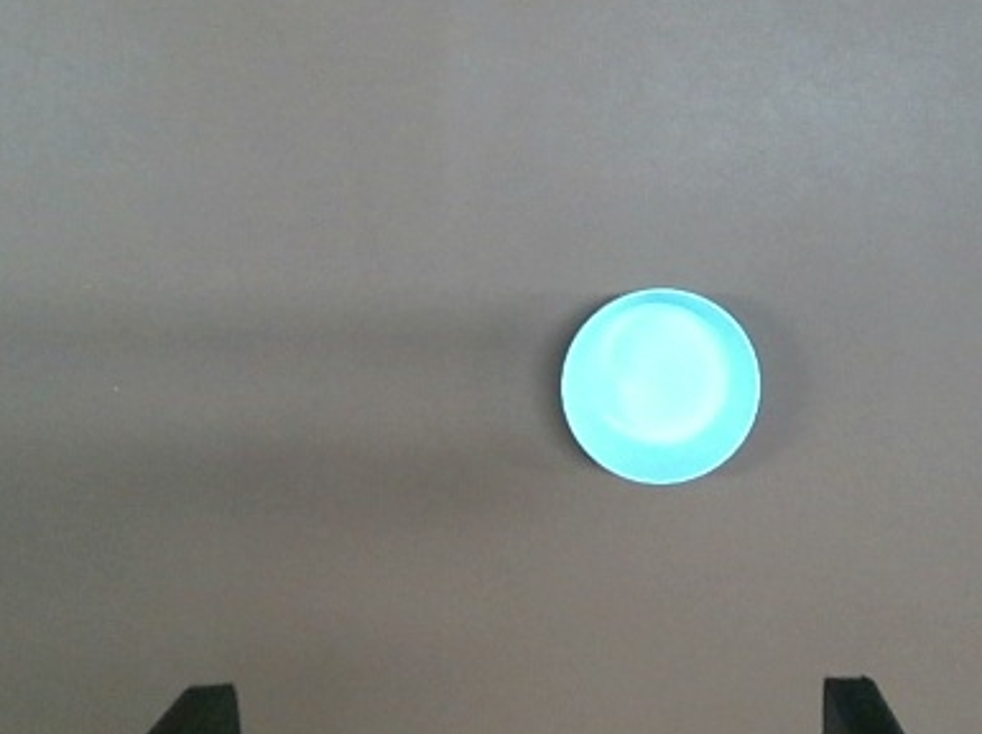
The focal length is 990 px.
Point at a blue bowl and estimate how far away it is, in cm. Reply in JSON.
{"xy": [661, 378], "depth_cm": 63.2}
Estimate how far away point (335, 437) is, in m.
0.650
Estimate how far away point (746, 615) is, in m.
0.665
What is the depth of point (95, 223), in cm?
62.9
